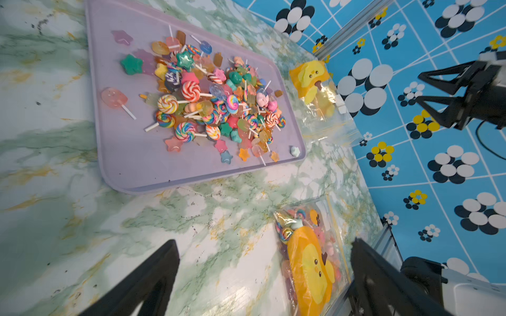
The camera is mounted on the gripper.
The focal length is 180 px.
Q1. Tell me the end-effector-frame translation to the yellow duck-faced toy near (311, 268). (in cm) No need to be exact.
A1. 9 centimetres right, then 22 centimetres down, then 12 centimetres forward

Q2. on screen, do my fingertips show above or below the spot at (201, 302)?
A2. above

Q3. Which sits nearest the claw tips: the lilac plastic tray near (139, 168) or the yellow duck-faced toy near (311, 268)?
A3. the lilac plastic tray

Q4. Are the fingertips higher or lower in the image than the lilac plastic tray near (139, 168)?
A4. lower

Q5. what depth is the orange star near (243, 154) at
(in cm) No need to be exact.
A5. 32 centimetres

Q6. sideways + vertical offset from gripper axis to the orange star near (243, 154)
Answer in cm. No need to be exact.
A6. 3 centimetres left, then 6 centimetres down

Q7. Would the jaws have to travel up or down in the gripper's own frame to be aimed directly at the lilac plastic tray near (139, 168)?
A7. down

